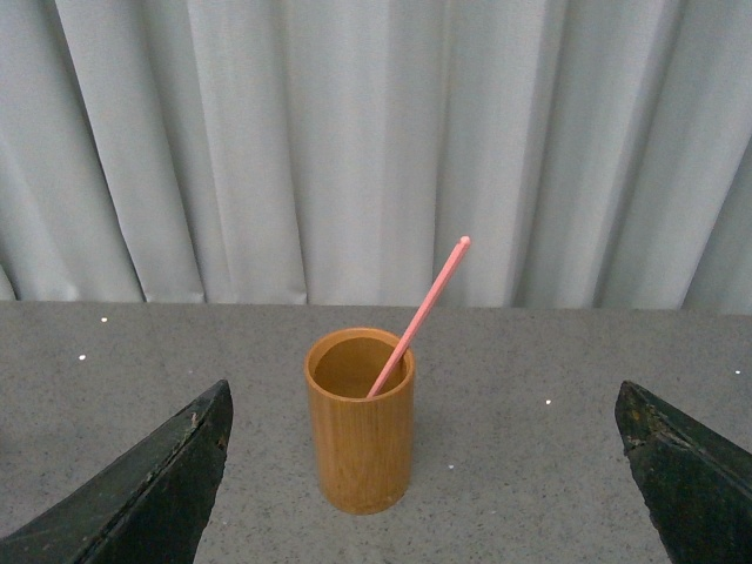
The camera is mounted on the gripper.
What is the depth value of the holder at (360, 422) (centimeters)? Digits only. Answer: 32.5
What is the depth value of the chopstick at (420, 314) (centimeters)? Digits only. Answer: 34.2
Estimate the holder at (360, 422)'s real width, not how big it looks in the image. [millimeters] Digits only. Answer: 76
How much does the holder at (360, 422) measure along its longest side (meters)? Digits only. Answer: 0.150
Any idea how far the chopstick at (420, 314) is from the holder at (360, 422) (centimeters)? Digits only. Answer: 8.8
